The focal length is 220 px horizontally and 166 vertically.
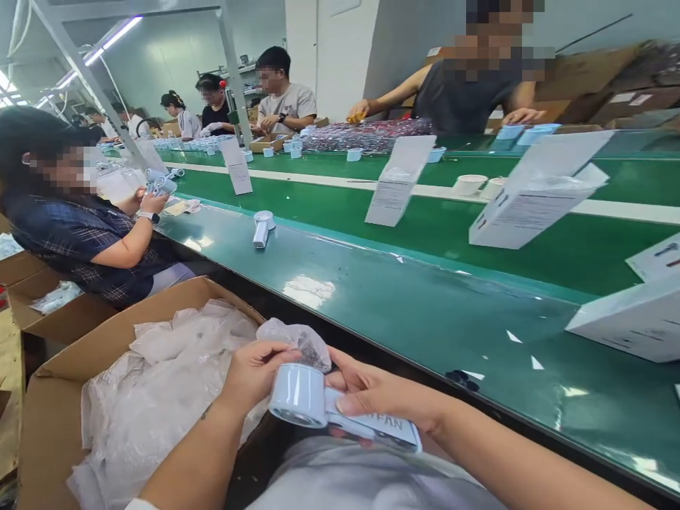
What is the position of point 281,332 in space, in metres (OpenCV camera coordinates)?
(-0.084, 0.164, 0.355)

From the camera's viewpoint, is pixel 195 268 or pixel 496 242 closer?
pixel 496 242

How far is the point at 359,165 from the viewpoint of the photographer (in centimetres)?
110.3

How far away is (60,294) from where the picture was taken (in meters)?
0.810

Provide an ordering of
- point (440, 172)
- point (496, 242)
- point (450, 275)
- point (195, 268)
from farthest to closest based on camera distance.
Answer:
1. point (440, 172)
2. point (195, 268)
3. point (496, 242)
4. point (450, 275)

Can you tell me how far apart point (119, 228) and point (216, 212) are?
0.359m

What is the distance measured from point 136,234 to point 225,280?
2.144ft

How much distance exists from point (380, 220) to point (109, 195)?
1.292m

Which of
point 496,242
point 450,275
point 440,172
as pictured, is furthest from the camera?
point 440,172

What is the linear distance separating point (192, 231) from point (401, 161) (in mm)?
650

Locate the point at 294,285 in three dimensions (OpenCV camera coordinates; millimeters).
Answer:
(-95, 94, 523)

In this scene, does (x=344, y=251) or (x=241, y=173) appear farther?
(x=241, y=173)

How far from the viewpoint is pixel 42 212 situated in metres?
0.300

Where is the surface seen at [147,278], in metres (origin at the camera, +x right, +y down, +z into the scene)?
(-0.686, 0.124, 0.649)

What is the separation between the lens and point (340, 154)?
3.944 feet

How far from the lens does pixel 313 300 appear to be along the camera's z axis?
49.2cm

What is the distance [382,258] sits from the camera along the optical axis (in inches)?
23.55

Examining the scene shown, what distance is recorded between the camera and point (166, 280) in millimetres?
678

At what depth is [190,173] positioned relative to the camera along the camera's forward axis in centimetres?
109.3

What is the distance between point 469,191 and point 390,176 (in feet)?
1.029

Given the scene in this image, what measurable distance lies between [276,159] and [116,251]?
3.599ft

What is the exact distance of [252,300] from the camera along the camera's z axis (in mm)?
1204
